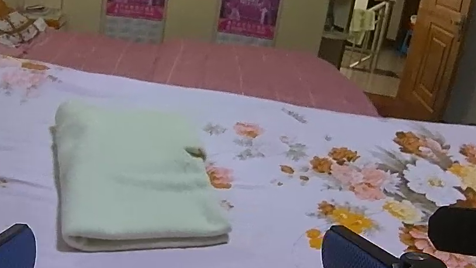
### For a viewer looking at a mirror reflection of this photo, which item sits on the right-hand side, the wooden door at pixel (444, 12) or the pink bedcover at pixel (192, 65)?
The pink bedcover.

### If the pink bedcover at pixel (192, 65) and the wooden door at pixel (444, 12) exchange spots in this image, where does the pink bedcover at pixel (192, 65) sit relative to the wooden door at pixel (444, 12), left or right?
Right.

### Is it correct to say that the neat rectangle at pixel (137, 182) sits farther from the camera than the wooden door at pixel (444, 12)?
No.

### Which direction should the wooden door at pixel (444, 12) be pushed, away from the camera or toward the camera, so it ends up the same distance from the lens as the pink bedcover at pixel (192, 65)?
Toward the camera.

